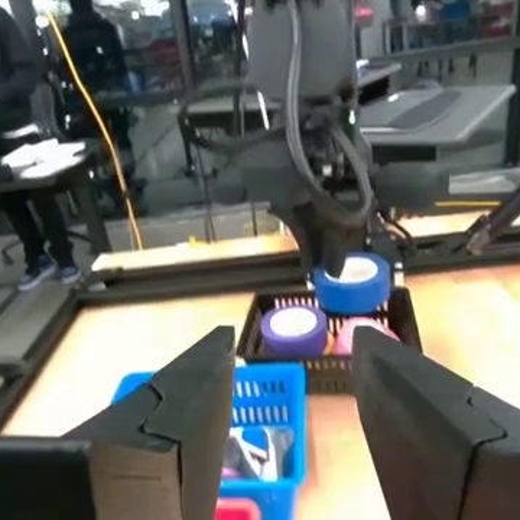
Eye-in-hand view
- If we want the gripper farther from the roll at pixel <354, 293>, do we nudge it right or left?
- left
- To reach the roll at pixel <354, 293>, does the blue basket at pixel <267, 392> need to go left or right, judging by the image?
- right
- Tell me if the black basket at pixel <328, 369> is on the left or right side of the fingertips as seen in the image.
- right
